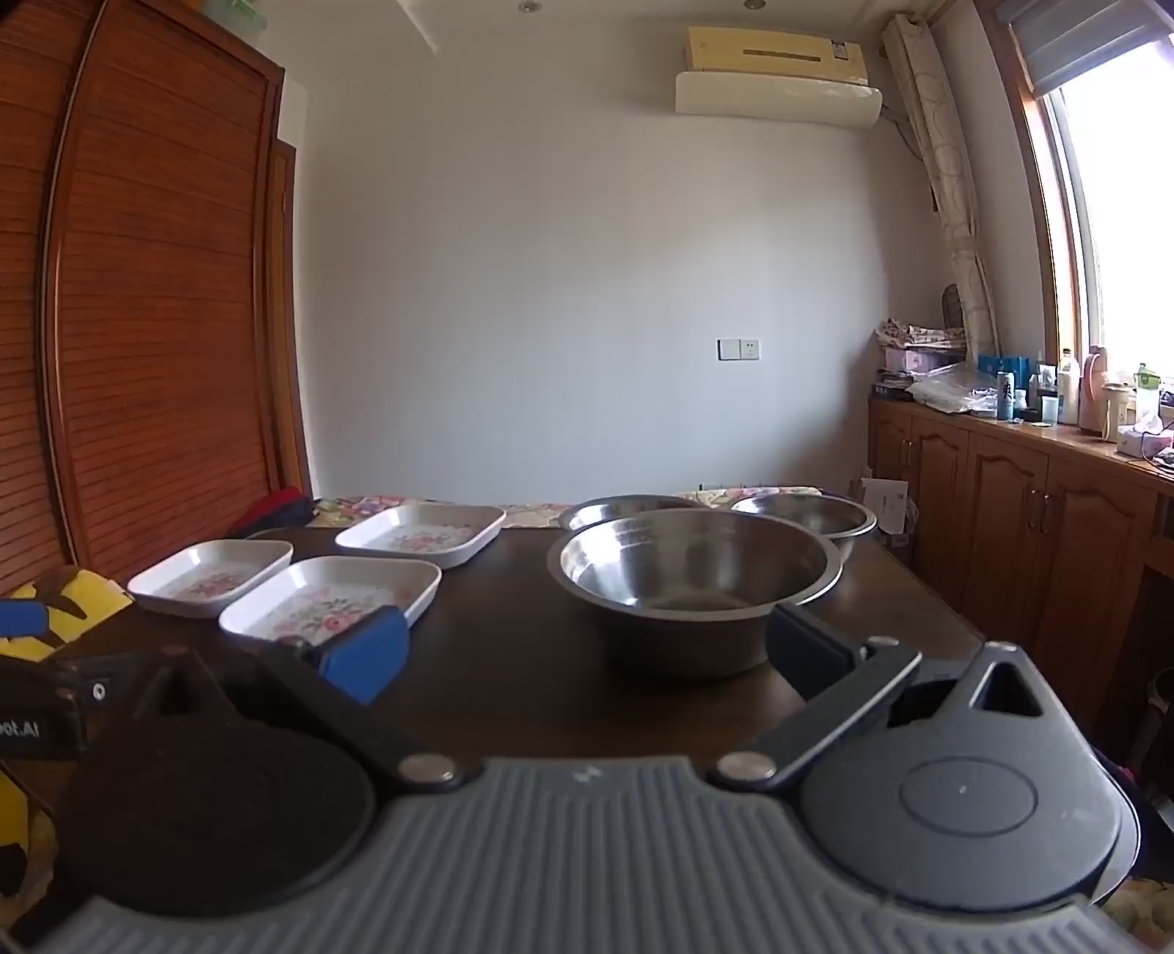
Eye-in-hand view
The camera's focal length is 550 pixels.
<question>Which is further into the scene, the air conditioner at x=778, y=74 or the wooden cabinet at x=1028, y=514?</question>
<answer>air conditioner</answer>
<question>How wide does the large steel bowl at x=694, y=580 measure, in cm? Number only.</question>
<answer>12.9</answer>
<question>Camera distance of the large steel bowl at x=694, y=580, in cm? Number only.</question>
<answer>38.1</answer>
